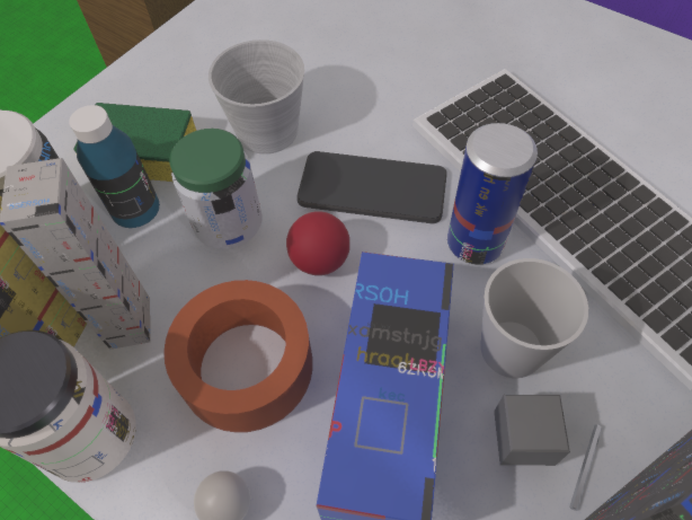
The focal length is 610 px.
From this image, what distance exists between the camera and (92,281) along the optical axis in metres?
0.434

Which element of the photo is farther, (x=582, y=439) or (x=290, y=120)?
(x=290, y=120)

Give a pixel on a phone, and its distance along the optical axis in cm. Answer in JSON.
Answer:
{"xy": [373, 187], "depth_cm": 60.0}

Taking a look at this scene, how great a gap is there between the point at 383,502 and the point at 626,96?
1.703 ft

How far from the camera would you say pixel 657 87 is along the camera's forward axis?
2.215 feet

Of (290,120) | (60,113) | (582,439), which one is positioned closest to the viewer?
(582,439)

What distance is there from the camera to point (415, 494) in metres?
0.388

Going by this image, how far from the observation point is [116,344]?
52.0cm

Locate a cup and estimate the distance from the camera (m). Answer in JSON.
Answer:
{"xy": [530, 316], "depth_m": 0.512}

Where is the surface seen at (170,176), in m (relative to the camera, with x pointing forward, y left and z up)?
(0.610, 0.174, 0.083)

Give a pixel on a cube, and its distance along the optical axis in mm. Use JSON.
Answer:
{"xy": [531, 430], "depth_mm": 440}

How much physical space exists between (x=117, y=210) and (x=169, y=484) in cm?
25.0

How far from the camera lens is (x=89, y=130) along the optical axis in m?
0.493

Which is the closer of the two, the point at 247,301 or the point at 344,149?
the point at 247,301

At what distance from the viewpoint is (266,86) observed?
64.5 centimetres

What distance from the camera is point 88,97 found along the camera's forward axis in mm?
686

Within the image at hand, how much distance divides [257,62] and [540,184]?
30.7cm

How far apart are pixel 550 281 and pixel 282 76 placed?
0.342 m

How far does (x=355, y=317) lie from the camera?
45.4 centimetres

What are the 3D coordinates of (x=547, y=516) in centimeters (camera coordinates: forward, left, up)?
(44.9, -14.7, -18.7)

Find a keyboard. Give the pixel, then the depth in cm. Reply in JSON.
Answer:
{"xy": [618, 234], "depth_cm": 55.5}
